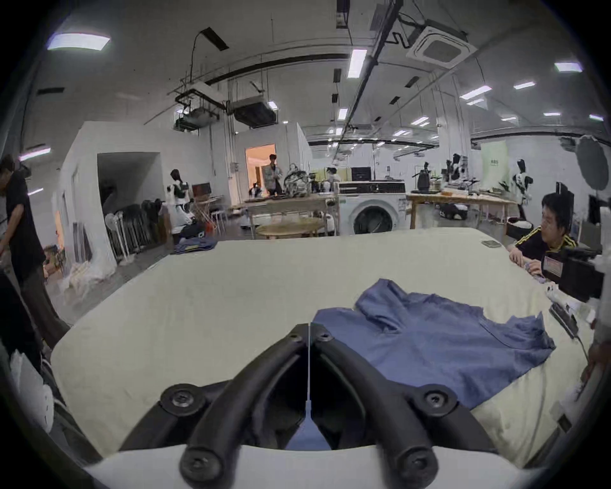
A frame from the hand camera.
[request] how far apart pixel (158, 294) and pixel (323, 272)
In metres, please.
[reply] The estimated distance from pixel (323, 272) to pixel (158, 294) is 0.615 metres.
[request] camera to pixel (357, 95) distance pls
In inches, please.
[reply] The range from the camera to pixel (357, 95) is 170.8 inches.
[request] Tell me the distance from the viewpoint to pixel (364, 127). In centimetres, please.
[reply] The camera sees pixel (364, 127) at a depth of 727.8 centimetres.
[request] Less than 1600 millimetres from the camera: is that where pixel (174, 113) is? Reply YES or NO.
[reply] NO
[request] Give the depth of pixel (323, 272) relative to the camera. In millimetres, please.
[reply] The distance from the camera to pixel (323, 272) is 631 millimetres.
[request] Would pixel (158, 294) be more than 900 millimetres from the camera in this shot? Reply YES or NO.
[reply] NO
